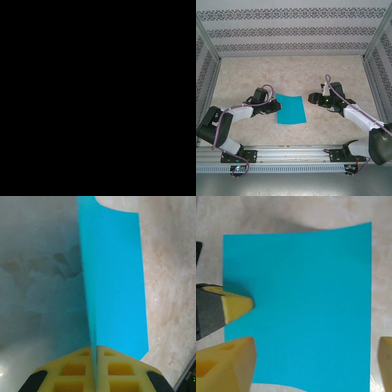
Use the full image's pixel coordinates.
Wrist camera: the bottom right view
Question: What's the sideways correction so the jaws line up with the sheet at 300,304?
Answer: left: 19mm

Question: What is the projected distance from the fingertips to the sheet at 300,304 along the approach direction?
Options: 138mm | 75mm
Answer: 138mm

